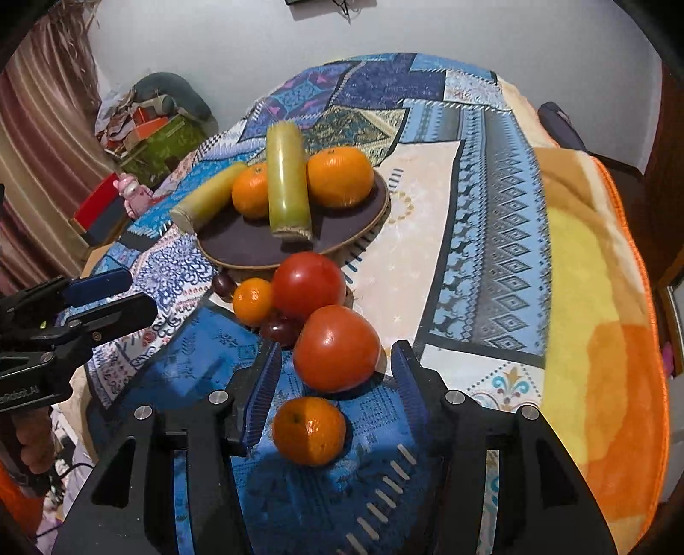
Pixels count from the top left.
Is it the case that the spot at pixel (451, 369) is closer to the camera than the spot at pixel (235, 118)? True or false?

True

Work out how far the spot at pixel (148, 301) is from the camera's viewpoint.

113 mm

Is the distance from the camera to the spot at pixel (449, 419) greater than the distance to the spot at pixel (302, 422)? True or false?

False

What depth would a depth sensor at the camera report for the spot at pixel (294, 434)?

107 mm

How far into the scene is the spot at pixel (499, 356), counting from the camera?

130 mm

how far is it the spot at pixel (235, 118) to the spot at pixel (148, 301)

1688 mm

